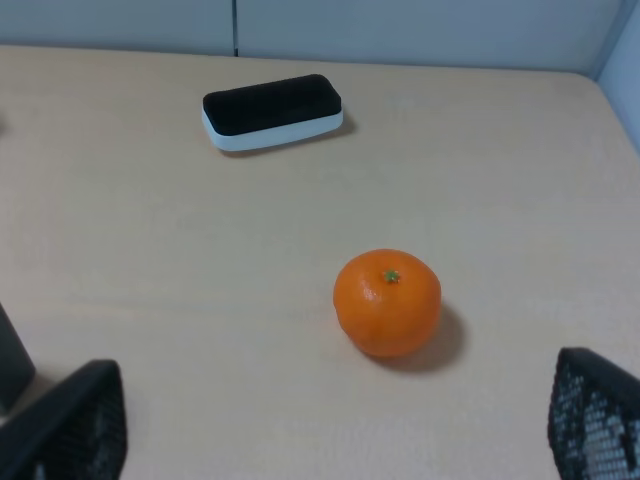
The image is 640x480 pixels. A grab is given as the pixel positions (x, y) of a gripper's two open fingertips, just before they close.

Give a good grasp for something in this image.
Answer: [[324, 286], [447, 324]]

